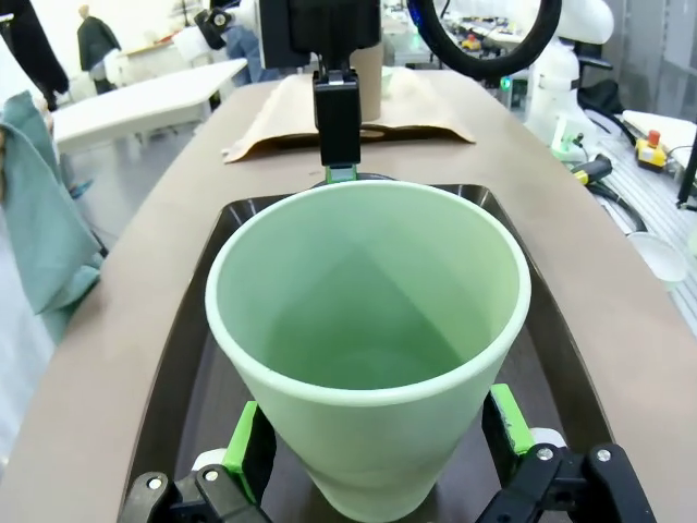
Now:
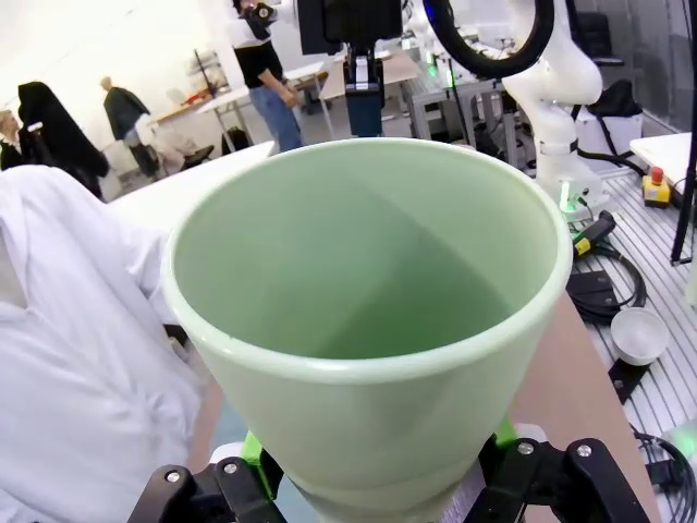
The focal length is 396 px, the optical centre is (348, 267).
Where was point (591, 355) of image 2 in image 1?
[626, 244]
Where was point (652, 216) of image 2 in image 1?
[646, 176]
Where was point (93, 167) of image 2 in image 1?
[52, 83]
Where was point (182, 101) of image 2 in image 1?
[156, 40]
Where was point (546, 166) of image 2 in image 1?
[542, 100]
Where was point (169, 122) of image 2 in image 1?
[138, 57]
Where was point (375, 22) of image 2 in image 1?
moved
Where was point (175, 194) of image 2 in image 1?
[132, 96]
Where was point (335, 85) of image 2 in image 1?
hidden
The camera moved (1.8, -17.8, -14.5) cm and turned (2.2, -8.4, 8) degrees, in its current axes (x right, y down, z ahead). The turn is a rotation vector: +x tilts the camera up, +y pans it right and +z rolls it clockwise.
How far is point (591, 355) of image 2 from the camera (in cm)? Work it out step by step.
In image 1: (626, 244)
Lens distortion: too large to triangulate
Estimated depth: about 45.7 cm
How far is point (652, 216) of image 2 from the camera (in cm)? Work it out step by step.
In image 1: (646, 176)
Lens distortion: too large to triangulate
Estimated depth: about 81.6 cm
